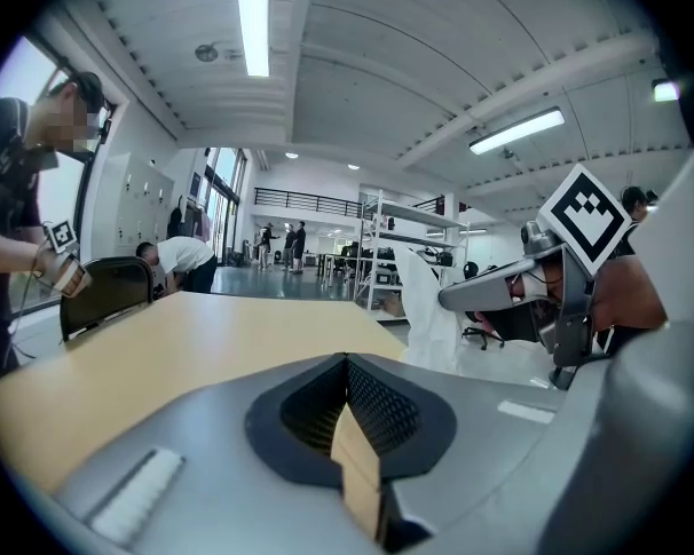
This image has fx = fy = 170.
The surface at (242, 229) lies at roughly 458 cm from the camera.
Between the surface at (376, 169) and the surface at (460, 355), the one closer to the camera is the surface at (460, 355).
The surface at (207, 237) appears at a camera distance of 274 cm.
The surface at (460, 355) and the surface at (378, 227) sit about 190 cm from each other.
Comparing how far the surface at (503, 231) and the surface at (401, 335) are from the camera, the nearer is the surface at (401, 335).
